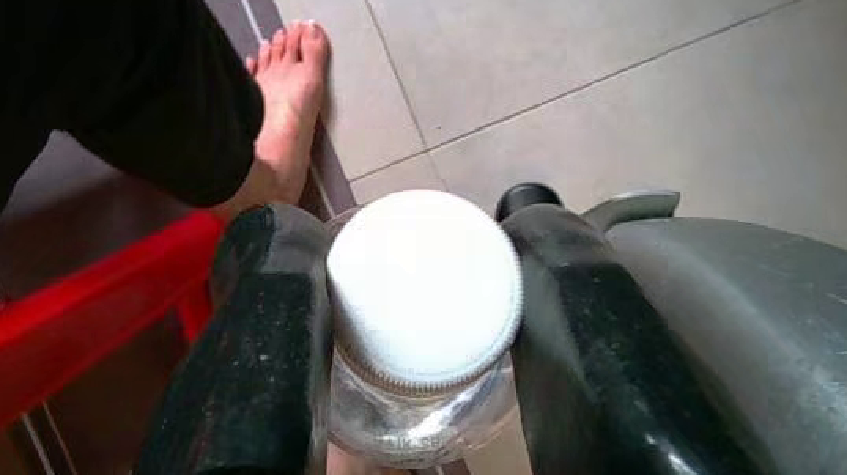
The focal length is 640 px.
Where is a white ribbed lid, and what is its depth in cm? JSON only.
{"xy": [422, 268], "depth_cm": 8.5}
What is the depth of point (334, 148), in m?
0.69
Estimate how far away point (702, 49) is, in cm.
62.4
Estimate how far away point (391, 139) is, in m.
0.68
